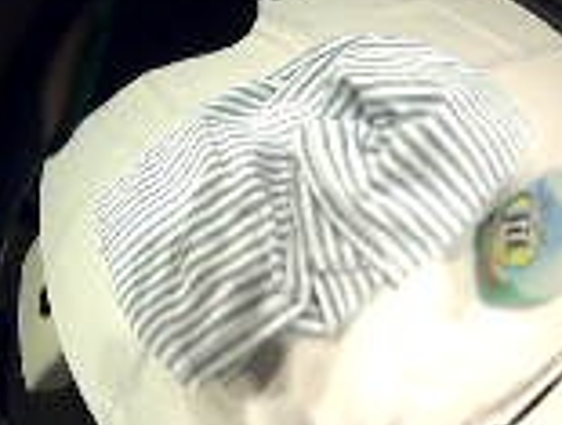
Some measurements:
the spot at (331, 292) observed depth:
0.202 m
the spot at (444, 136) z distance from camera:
0.191 m
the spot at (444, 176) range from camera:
0.196 m
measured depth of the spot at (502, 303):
0.176 m
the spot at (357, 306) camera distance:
0.195 m
